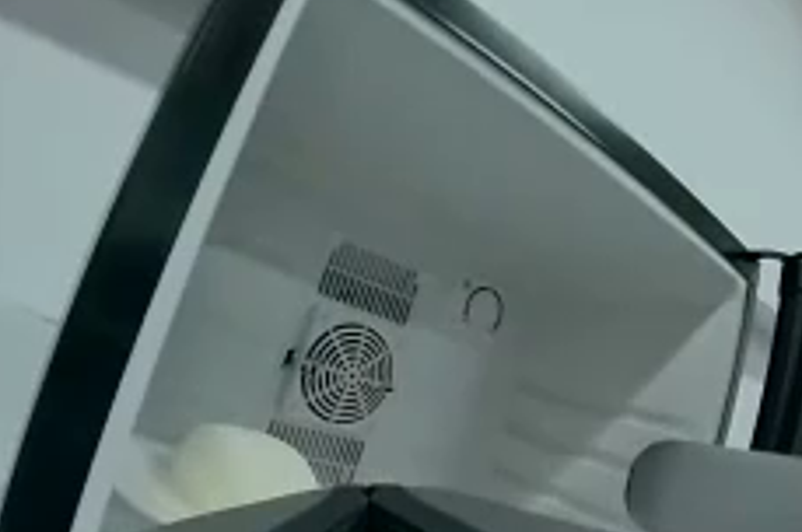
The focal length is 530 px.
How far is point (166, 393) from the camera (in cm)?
34.7
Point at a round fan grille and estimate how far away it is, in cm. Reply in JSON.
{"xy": [348, 365], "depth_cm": 40.2}
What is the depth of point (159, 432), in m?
0.345
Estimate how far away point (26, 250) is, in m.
0.601
